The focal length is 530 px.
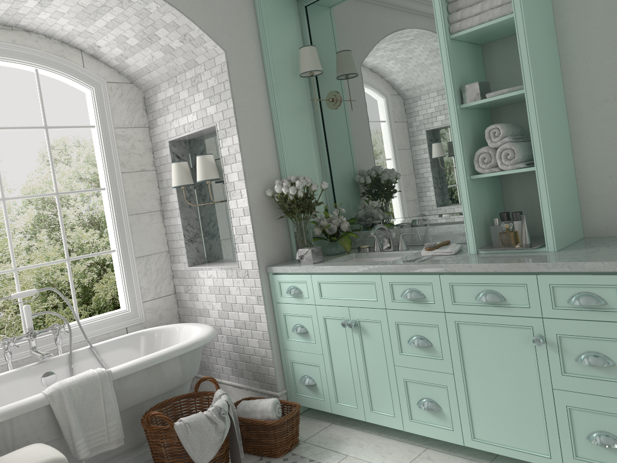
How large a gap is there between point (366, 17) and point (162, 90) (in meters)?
1.79

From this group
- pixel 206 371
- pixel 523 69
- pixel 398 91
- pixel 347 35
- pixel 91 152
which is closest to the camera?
pixel 523 69

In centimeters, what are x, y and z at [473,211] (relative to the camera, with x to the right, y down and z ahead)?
(96, 1, 310)

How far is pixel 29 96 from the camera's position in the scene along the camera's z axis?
8.89 metres

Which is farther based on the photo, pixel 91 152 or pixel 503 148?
pixel 91 152

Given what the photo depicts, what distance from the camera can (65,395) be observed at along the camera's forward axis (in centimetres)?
295

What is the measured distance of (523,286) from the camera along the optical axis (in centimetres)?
264

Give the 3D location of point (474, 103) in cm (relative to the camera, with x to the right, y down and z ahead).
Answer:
(94, -60, 303)

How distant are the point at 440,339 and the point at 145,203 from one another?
283cm

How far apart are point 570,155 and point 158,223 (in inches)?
130

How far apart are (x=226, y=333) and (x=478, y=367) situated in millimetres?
2142

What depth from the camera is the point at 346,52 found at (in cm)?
411

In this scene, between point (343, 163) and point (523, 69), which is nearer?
point (523, 69)

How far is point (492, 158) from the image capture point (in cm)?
301

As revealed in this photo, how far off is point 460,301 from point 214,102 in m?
2.31

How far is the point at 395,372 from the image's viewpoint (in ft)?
10.7

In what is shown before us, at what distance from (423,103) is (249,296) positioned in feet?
6.25

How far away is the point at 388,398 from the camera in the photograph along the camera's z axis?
3328mm

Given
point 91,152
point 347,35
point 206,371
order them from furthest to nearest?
1. point 91,152
2. point 206,371
3. point 347,35

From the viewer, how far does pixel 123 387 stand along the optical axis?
10.8ft

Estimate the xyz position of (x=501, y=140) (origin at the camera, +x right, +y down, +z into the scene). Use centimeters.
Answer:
(107, -38, 297)

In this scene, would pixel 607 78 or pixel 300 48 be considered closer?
pixel 607 78

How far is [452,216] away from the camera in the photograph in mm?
3641
